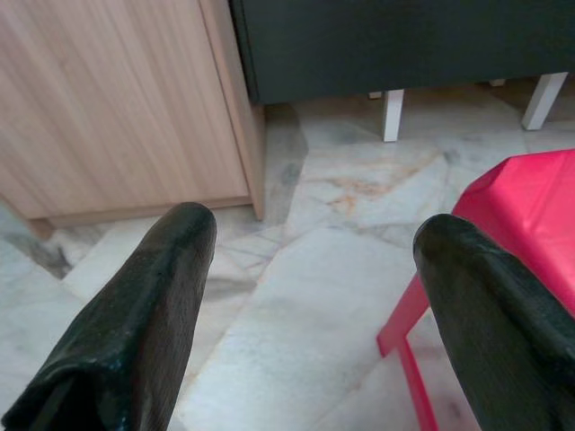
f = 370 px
[request] Distance between the surface at (321, 163) and the surface at (6, 247) please
[a] 85.4 centimetres
[b] 428.3 centimetres
[c] 250.2 centimetres
[d] 146.2 centimetres
[reply] [a]
[request] From where the camera sits, does the surface at (233, 19) lie nearer than the surface at (178, 47)?
[a] No
[b] Yes
[reply] [a]
[request] what depth is the surface at (255, 97) at
[a] 118.5 centimetres
[b] 169.4 centimetres
[c] 58.0 centimetres
[d] 82.9 centimetres
[reply] [d]
